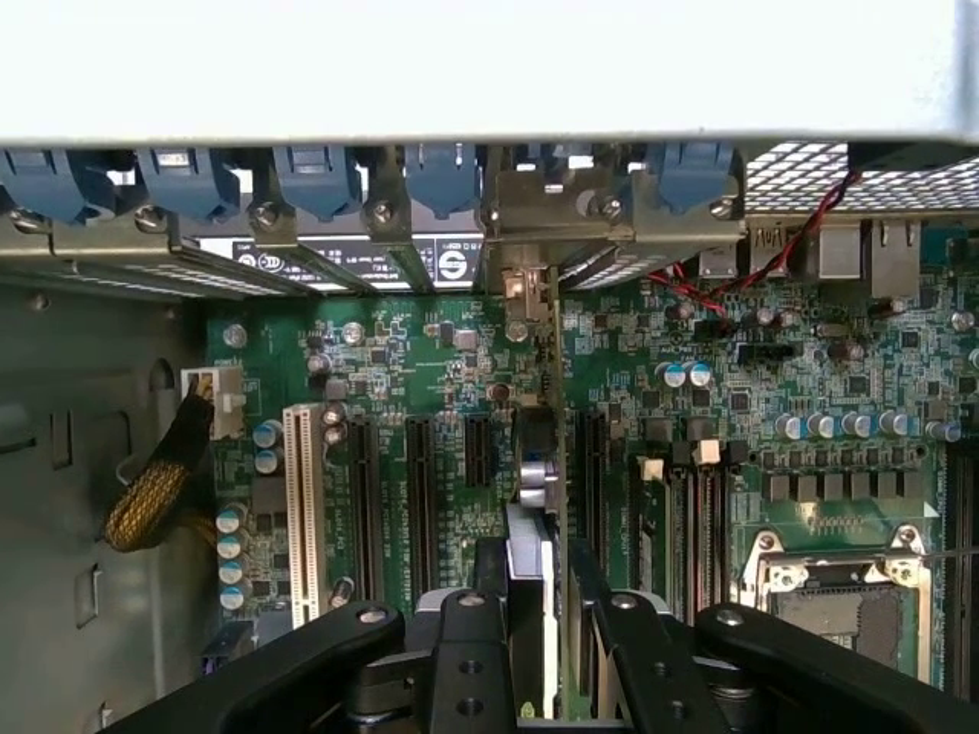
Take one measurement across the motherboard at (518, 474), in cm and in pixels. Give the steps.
Real span ~ 27.6 cm
Edges: (214, 474), (949, 474)
Span in the image = 949 - 214 = 735 px
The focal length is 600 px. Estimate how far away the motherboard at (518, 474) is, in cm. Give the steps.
Depth = focal length * real span / span in the image = 600 * 27.6 / 735 = 22.5 cm
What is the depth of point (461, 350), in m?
0.217
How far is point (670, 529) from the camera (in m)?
0.223
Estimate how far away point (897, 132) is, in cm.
6.8
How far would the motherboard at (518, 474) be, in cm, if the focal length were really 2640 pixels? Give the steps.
Depth = focal length * real span / span in the image = 2640 * 27.6 / 735 = 99.1 cm
